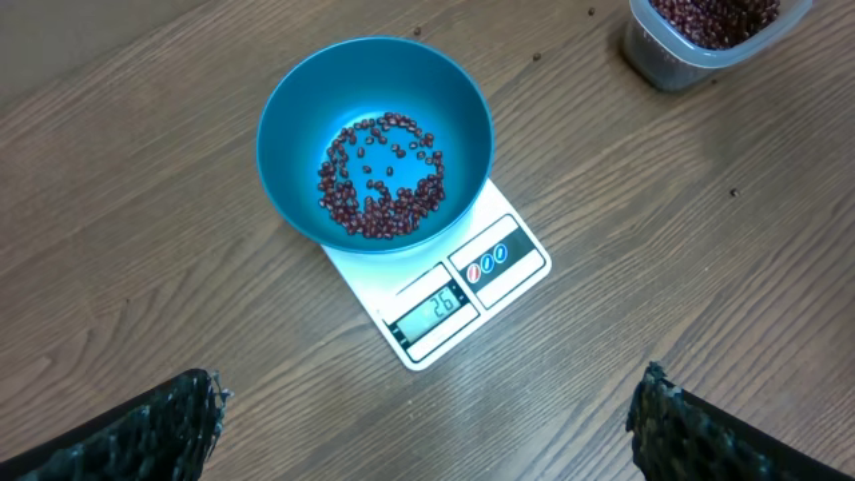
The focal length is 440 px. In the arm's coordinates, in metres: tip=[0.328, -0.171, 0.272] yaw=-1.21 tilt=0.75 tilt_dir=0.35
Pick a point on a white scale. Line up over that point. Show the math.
White scale: at (432, 289)
Spot straight below the gripper: (423, 377)
Gap right in the picture ≈ 0.006 m
Gap up in the picture ≈ 0.070 m
Picture right, in the arm's axes = (cos(yaw), sin(yaw)) = (cos(-1.21), sin(-1.21)) = (0.353, -0.936)
Picture up, in the arm's axes = (-sin(yaw), cos(yaw)) = (0.936, 0.353)
Move = gap right * picture right + gap up * picture up = 0.006 * (0.353, -0.936) + 0.070 * (0.936, 0.353) = (0.068, 0.019) m
New position = tip + move = (0.328, -0.171) + (0.068, 0.019) = (0.396, -0.152) m
Length of the move = sqrt(0.068^2 + 0.019^2) = 0.071 m
Lined up already (within 0.02 m)? 0.071 >= 0.02, so no
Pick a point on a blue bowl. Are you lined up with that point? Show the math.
Blue bowl: at (372, 75)
Spot straight below the gripper: (423, 377)
Gap right in the picture ≈ -0.044 m
Gap up in the picture ≈ 0.234 m
Picture right, in the arm's axes = (cos(yaw), sin(yaw)) = (cos(-1.21), sin(-1.21)) = (0.353, -0.936)
Picture up, in the arm's axes = (-sin(yaw), cos(yaw)) = (0.936, 0.353)
Move = gap right * picture right + gap up * picture up = -0.044 * (0.353, -0.936) + 0.234 * (0.936, 0.353) = (0.203, 0.124) m
New position = tip + move = (0.328, -0.171) + (0.203, 0.124) = (0.531, -0.047) m
Length of the move = sqrt(0.203^2 + 0.124^2) = 0.238 m
Lined up (within 0.02 m)? 0.238 >= 0.02, so no
